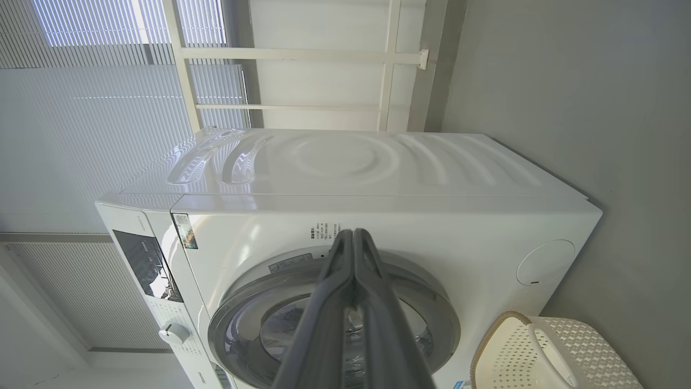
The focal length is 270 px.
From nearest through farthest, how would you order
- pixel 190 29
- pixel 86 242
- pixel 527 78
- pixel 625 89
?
1. pixel 625 89
2. pixel 527 78
3. pixel 190 29
4. pixel 86 242

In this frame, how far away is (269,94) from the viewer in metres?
1.091

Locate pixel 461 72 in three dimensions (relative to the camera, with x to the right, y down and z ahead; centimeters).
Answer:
(40.6, -41.7, 88.8)

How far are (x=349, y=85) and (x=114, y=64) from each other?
972mm

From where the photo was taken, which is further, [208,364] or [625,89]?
[208,364]

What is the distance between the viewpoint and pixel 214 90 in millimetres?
1074

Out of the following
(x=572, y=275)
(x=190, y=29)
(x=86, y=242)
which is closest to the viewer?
(x=572, y=275)

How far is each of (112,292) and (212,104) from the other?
147.9 centimetres

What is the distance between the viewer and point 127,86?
1071 millimetres

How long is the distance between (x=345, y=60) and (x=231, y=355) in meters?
0.999

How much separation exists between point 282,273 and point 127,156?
1.289 meters

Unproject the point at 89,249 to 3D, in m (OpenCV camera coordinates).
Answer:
(-1.467, 0.328, 1.452)

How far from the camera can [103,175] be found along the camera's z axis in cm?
124.8

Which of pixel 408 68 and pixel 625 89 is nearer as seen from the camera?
pixel 625 89

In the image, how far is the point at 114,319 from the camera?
1739mm

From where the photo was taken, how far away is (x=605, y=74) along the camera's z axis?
0.412 meters

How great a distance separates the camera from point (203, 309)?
481 millimetres

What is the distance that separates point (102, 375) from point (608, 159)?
9.586ft

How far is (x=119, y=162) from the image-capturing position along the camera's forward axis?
1.221 m

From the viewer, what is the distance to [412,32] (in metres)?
1.049

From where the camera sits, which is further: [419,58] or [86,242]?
[86,242]

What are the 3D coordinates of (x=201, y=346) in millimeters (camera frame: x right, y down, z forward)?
(-296, 320, 534)

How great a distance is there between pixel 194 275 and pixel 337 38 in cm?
96.0
